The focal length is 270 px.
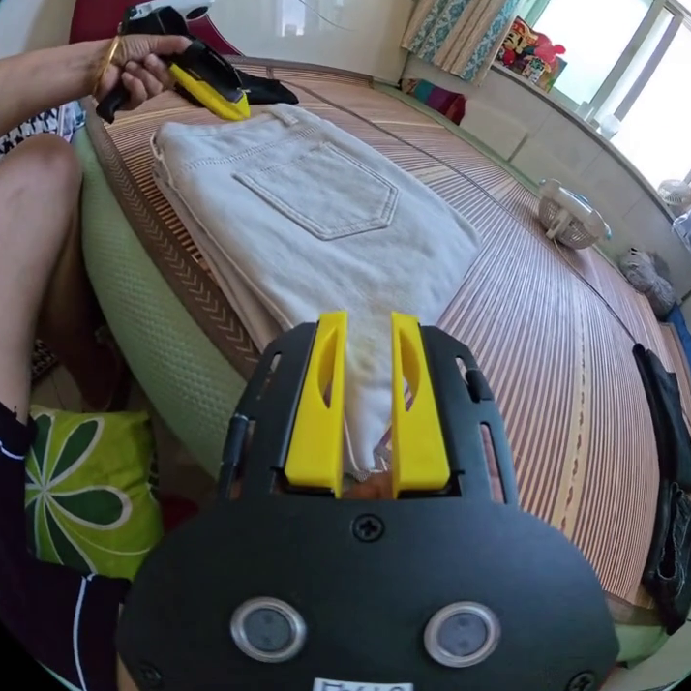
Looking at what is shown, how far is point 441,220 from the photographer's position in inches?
15.03

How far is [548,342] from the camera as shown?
429 millimetres

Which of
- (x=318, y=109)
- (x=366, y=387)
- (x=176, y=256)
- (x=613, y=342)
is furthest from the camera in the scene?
(x=318, y=109)

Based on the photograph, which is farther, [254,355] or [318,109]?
[318,109]

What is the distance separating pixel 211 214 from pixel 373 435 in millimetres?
270

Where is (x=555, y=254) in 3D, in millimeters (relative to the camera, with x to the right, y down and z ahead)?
(730, -307, 730)

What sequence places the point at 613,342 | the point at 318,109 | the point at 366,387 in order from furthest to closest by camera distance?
the point at 318,109 > the point at 613,342 > the point at 366,387

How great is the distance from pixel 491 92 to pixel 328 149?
82.55 inches

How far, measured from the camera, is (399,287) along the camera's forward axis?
28.1 cm

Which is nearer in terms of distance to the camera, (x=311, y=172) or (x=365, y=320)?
(x=365, y=320)

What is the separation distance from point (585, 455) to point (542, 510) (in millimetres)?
150

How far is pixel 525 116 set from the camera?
48.66 inches

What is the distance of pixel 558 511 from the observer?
0.251 meters

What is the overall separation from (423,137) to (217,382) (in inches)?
48.43

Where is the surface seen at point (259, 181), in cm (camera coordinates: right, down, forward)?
(-11.6, -20.8, 30.4)

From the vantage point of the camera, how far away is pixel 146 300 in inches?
11.05

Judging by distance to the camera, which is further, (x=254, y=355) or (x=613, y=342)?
(x=613, y=342)

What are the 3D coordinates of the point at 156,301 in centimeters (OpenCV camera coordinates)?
(-22.8, -4.7, 28.1)

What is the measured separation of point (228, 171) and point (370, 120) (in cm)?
86.6

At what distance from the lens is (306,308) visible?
0.227 metres

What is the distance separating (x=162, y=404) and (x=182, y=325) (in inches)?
4.02

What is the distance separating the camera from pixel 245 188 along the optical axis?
0.951 feet

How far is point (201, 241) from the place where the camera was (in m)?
0.302
